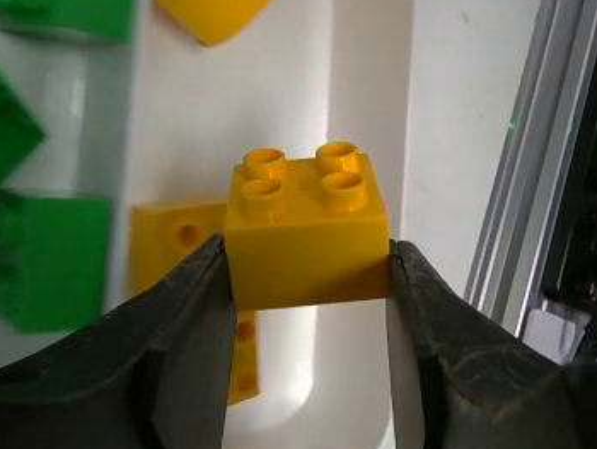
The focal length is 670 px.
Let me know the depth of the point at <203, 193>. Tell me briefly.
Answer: The scene depth at the point at <203, 193> is 0.220 meters.
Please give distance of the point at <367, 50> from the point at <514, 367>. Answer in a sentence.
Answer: Between the point at <367, 50> and the point at <514, 367>, the distance is 0.170 meters.
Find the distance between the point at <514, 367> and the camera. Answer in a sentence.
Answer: The distance between the camera and the point at <514, 367> comes out to 0.077 meters.
